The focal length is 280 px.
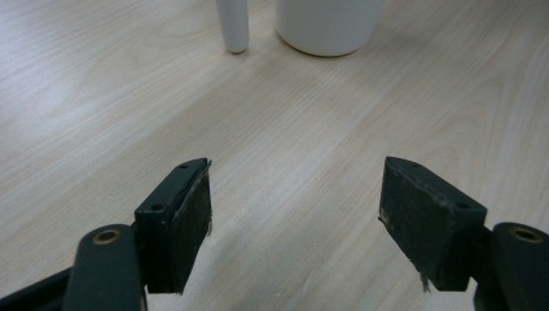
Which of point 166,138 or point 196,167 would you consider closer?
point 196,167

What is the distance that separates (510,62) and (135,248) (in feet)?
0.82

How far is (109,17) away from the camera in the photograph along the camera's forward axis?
212 mm

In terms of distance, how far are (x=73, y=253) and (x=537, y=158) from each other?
0.770 feet

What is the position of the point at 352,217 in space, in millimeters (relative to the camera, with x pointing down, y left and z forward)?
(29, -36, 131)

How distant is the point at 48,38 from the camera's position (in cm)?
19.7

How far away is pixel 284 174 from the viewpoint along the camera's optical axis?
14.3 centimetres

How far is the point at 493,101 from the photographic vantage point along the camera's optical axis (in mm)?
173

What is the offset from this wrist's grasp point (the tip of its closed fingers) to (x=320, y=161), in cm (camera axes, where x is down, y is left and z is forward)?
(-0.5, -1.4, 3.4)

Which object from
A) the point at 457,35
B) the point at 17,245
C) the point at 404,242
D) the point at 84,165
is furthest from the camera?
the point at 457,35

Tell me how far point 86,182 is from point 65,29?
0.450 feet

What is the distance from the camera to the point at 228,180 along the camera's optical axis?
140 millimetres

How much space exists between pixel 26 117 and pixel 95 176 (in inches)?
2.52

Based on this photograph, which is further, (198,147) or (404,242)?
(198,147)

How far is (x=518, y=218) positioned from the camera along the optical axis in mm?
133

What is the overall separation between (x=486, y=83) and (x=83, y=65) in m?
0.26

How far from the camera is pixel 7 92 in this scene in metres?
0.17

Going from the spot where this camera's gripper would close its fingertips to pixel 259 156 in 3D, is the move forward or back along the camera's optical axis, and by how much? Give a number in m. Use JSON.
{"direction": "forward", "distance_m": 0.034}

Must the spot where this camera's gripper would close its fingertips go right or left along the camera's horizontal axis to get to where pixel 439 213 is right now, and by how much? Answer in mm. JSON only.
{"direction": "right", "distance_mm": 29}

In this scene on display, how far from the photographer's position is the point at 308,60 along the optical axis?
0.623 ft

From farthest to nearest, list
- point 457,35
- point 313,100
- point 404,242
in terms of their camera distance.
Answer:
point 457,35
point 313,100
point 404,242

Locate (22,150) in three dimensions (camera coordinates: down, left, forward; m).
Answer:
(-0.003, 0.133, 0.147)

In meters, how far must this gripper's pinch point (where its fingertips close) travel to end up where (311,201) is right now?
0.03

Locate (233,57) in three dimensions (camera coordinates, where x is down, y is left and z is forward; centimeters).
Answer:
(-6.6, 2.8, 18.9)

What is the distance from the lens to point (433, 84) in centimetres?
17.9

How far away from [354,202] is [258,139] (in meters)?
0.06
